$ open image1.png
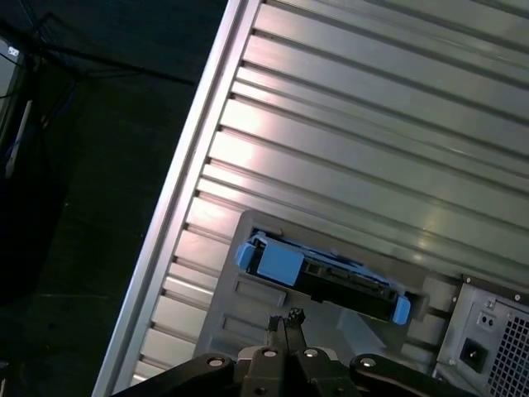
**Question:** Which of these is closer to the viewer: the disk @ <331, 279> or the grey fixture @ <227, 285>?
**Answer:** disk

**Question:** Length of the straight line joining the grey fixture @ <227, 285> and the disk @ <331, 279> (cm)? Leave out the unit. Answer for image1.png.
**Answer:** 17.3

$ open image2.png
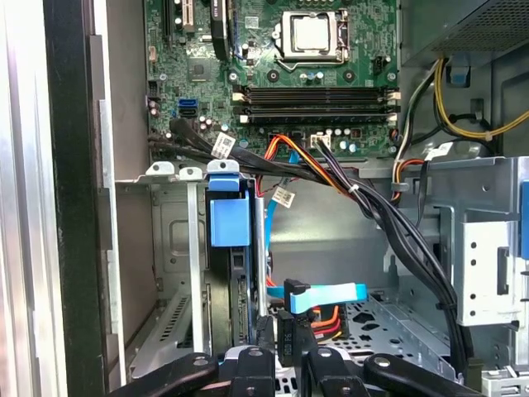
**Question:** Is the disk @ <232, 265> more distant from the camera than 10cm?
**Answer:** Yep.

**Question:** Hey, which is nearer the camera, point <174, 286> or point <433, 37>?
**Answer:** point <433, 37>

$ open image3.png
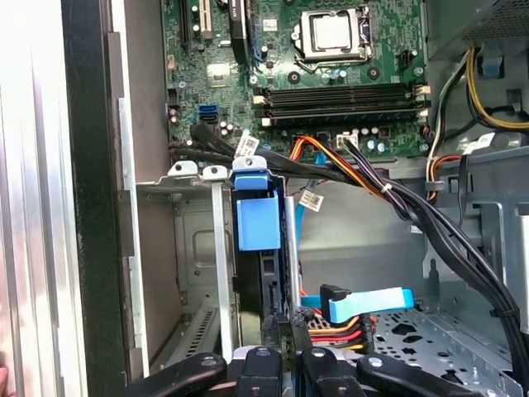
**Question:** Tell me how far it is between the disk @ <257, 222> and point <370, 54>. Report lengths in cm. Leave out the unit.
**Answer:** 22.9

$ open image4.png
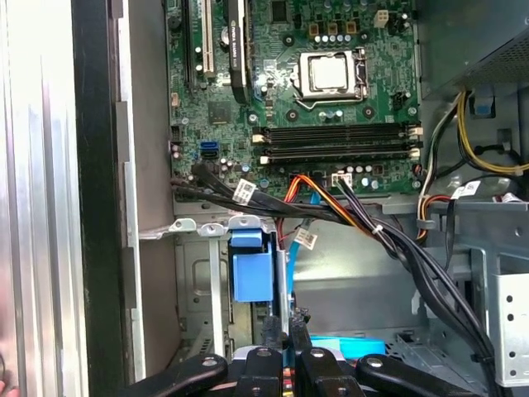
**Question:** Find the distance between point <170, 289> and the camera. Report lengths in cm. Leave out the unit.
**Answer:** 30.7

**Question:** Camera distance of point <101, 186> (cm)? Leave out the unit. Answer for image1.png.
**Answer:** 119.0

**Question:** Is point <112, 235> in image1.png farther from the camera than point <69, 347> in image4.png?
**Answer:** Yep.

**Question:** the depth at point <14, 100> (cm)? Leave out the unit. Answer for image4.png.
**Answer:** 33.5

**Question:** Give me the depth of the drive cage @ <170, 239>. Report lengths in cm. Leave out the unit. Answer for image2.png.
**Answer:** 33.2

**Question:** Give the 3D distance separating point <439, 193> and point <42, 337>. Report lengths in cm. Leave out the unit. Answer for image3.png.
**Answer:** 40.2

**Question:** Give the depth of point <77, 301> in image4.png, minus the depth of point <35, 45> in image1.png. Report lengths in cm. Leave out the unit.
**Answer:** -54.0

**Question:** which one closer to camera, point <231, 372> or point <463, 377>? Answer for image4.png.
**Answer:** point <231, 372>

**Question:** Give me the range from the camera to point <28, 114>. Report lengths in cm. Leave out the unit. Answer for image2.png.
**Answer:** 31.8

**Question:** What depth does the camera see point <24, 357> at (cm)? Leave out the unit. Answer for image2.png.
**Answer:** 33.2

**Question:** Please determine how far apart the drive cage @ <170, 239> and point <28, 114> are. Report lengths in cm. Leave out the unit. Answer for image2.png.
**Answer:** 18.5

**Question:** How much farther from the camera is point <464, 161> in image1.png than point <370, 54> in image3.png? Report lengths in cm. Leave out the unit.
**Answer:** 6.3

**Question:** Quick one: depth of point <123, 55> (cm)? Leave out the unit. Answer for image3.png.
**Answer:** 15.6

